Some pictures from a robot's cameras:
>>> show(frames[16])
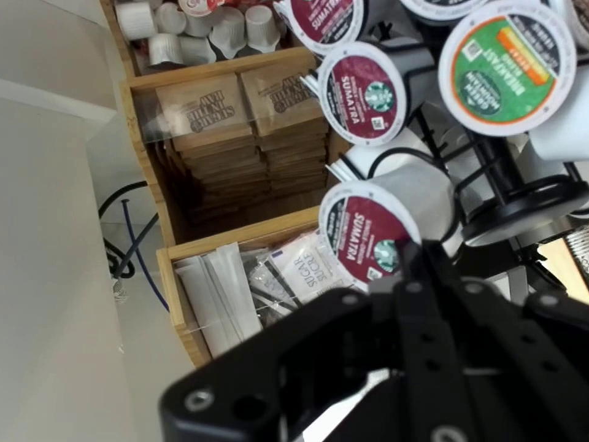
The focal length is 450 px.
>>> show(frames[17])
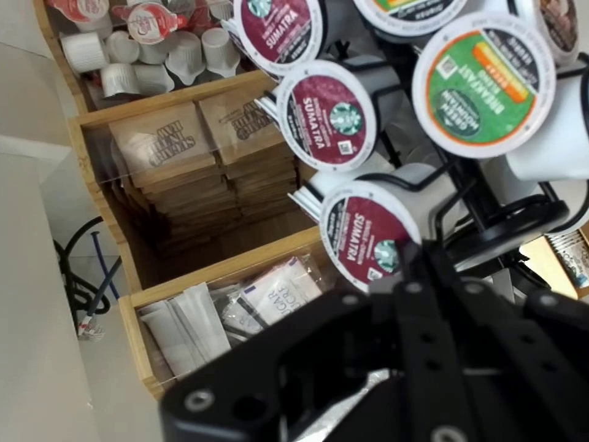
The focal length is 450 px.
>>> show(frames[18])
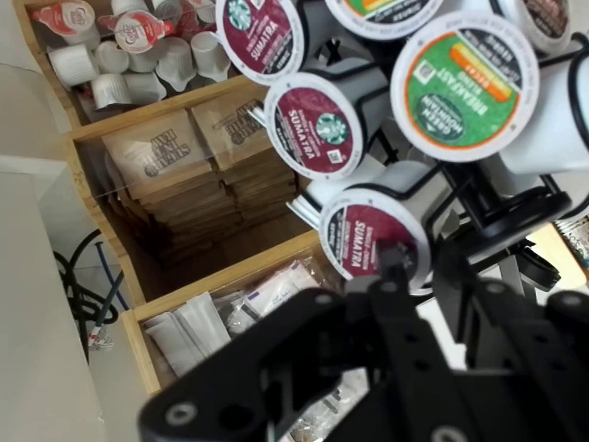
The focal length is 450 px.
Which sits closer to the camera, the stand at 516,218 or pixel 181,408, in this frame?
pixel 181,408
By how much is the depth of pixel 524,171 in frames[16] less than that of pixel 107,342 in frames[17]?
60.8 centimeters
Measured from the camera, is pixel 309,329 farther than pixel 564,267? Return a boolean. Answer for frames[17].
false
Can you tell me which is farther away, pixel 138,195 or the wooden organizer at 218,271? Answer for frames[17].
pixel 138,195
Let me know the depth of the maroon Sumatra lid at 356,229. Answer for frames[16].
17.5 centimeters
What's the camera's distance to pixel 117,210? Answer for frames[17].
34.9 centimeters
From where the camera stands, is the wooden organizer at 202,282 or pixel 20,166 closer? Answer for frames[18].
the wooden organizer at 202,282
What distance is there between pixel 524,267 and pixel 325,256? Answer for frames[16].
58.8 centimeters
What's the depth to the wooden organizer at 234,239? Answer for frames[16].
31.7 centimeters
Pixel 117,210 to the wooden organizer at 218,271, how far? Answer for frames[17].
10.2 centimeters
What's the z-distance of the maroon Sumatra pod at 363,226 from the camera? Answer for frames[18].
17.9 centimeters
